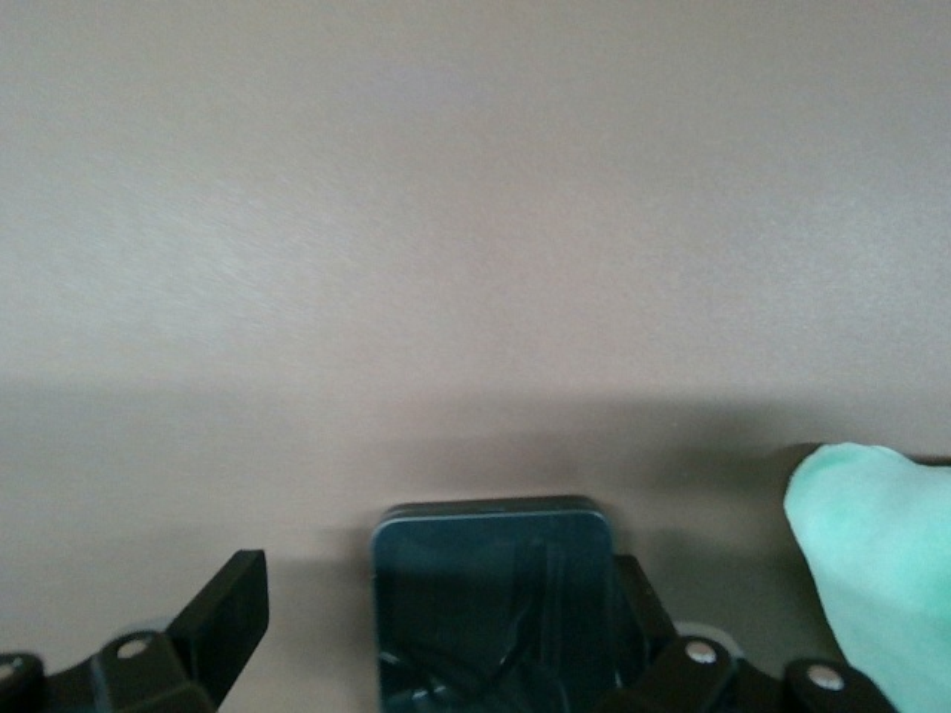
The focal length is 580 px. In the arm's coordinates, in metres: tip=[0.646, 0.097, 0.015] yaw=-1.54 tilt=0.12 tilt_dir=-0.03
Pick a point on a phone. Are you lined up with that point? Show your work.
Phone: pixel (491, 594)
Spot straight below the gripper: (442, 558)
Offset right in the picture: about 0.014 m
Offset up in the picture: about -0.011 m
Picture right, in the arm's axes = (cos(yaw), sin(yaw)) = (cos(-1.54), sin(-1.54)) = (0.031, -1.000)
Picture up, in the arm's axes = (-sin(yaw), cos(yaw)) = (1.000, 0.031)
Move = offset right * picture right + offset up * picture up = 0.014 * (0.031, -1.000) + (-0.011) * (1.000, 0.031) = (-0.011, -0.014) m
Goal = tip + move = (0.646, 0.097) + (-0.011, -0.014) = (0.635, 0.083) m
Length of the move = sqrt((-0.011)^2 + (-0.014)^2) = 0.018 m
Lined up (within 0.02 m)? 0.018 < 0.02, so yes
